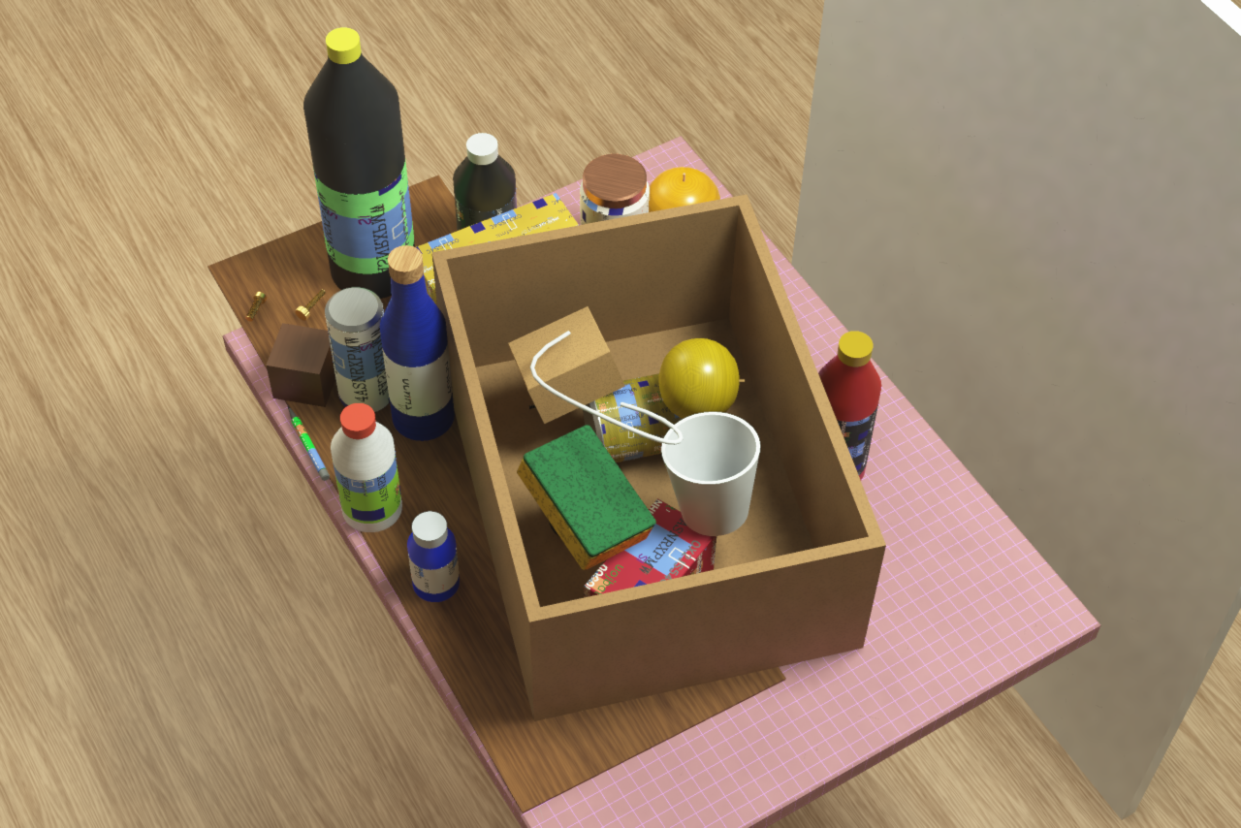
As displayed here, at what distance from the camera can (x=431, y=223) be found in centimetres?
204.8

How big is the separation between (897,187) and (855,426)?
0.461 m

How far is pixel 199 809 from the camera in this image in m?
2.310

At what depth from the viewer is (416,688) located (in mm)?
2407

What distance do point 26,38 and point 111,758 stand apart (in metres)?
1.270

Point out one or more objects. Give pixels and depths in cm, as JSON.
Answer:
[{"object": "cup", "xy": [713, 459], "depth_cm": 174.8}, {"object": "bottle", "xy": [416, 352], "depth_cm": 177.5}]

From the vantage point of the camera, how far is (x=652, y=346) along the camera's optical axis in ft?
6.403

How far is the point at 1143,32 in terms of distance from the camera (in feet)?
5.471

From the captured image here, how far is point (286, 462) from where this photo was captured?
260.3 cm

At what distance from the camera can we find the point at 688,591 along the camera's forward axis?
1.599m

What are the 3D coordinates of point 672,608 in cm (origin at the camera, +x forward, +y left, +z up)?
(161.3, -4.2, -15.9)

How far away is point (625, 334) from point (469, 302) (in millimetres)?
180

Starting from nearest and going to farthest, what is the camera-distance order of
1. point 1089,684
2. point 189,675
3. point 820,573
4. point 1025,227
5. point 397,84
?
point 820,573 < point 1025,227 < point 1089,684 < point 189,675 < point 397,84

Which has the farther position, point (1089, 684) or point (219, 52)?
point (219, 52)

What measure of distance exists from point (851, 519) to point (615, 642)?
22.5 cm

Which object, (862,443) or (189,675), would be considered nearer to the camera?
(862,443)

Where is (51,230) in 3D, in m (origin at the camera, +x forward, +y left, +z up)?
(2.838, 0.817, 0.264)

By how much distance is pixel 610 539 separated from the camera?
1688 millimetres
